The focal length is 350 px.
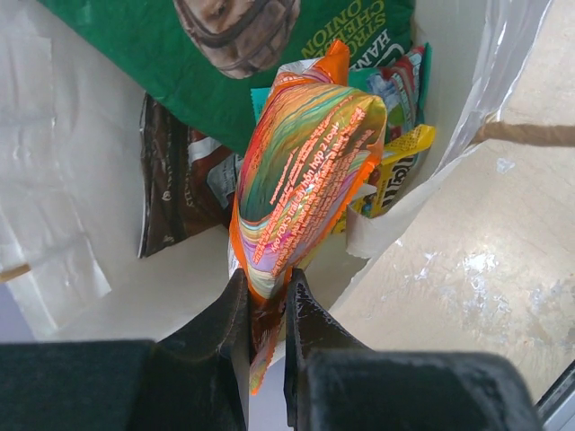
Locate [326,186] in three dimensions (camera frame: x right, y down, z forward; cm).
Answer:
(0.9, -0.9, 9.6)

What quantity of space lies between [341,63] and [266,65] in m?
0.073

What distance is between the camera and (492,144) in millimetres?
355

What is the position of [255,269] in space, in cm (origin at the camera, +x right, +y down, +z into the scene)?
(-1.2, 1.7, 11.4)

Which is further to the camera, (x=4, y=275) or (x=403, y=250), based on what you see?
(x=403, y=250)

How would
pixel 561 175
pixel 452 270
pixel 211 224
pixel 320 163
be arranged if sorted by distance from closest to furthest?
pixel 320 163 → pixel 211 224 → pixel 561 175 → pixel 452 270

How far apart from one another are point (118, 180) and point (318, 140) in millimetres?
184

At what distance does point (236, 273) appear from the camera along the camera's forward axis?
12.8 cm

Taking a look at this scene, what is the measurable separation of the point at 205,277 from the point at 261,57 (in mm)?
160

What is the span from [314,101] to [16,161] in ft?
0.517

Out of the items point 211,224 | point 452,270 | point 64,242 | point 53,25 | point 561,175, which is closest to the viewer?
point 53,25

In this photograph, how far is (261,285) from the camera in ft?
0.370

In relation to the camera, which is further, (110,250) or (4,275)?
(110,250)

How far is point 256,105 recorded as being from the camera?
0.784 ft

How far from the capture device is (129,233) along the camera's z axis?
24.0 centimetres

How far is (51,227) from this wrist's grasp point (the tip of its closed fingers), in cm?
13.2

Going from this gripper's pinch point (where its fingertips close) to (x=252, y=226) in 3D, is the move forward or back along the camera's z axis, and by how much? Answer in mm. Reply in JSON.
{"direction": "back", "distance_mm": 32}

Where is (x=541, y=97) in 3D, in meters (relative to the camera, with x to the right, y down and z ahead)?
(0.241, -0.117, 0.334)

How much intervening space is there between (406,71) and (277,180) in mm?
228

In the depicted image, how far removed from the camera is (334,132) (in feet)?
0.300

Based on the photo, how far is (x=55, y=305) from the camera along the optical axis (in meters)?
0.194

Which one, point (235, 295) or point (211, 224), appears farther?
point (211, 224)

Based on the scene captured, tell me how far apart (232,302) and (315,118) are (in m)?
0.058

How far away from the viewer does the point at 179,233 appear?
269 millimetres

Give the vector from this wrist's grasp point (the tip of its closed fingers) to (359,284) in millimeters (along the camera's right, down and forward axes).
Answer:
(93, 57, 288)

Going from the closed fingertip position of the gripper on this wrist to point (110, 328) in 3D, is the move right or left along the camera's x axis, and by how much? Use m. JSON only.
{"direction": "left", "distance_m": 0.099}

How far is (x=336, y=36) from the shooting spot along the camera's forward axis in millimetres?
253
